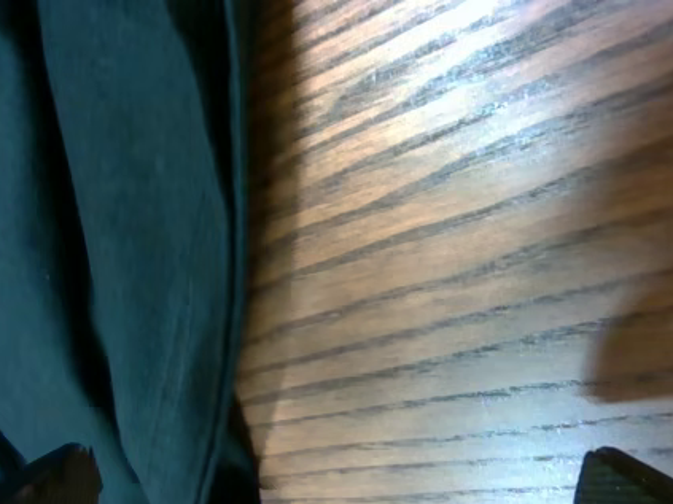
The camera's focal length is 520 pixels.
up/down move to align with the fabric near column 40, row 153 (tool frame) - 47 mm up
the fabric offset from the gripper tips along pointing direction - 62 mm
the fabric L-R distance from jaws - 77 mm to the left
